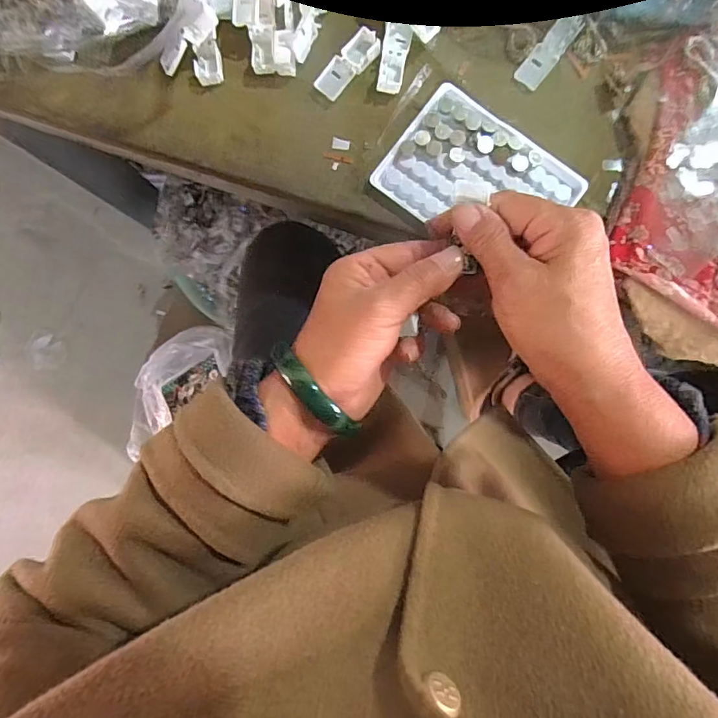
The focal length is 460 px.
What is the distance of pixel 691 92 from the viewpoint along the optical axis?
0.318 m

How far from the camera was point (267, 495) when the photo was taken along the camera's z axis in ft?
0.806

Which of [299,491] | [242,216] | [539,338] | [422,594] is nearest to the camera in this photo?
[422,594]

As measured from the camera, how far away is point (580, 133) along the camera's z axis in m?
0.340

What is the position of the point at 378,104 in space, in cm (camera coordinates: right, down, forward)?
(1.5, -18.8, 34.2)

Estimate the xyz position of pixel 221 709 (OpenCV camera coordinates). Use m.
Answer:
(-0.046, 0.118, 0.156)

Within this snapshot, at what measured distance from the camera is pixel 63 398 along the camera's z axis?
3.500 ft

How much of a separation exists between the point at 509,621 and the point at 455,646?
0.024m

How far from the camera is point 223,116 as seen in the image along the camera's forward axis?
0.350 m

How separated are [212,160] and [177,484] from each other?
241 mm

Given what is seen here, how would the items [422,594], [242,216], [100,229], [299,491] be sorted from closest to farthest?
[422,594] → [299,491] → [242,216] → [100,229]

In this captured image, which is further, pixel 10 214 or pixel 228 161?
pixel 10 214

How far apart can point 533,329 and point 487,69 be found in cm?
22.6

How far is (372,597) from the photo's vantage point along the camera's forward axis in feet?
0.655

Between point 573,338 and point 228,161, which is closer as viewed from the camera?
point 573,338

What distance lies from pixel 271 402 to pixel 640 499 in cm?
19.2

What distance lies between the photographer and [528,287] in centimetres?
23.0

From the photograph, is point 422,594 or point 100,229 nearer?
point 422,594

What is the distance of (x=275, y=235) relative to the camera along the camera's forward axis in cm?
45.2

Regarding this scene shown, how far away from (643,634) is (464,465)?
0.682 ft

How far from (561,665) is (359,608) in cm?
7.9

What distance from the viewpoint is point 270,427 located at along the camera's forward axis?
246 mm

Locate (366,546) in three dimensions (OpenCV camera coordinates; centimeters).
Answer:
(0.3, 8.5, 21.0)
